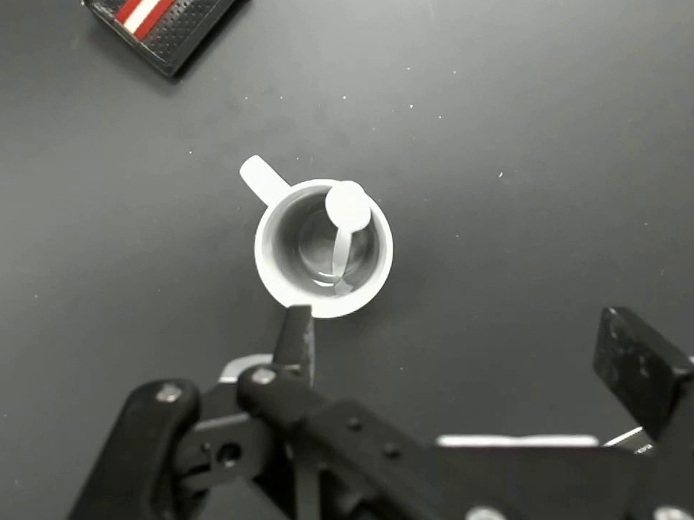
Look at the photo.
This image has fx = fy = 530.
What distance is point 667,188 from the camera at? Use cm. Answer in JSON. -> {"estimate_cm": 44.8}
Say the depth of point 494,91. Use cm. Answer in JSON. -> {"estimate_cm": 44.3}
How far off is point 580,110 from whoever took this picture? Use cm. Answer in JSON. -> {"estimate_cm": 44.4}
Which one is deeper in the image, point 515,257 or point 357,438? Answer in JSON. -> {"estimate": "point 515,257"}
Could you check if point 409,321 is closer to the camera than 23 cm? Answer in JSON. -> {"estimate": false}
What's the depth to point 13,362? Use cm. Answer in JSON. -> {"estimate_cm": 46.4}
